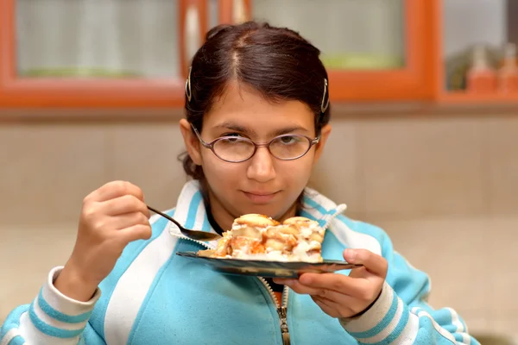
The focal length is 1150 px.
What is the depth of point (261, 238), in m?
1.133
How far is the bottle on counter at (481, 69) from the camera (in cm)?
169.4
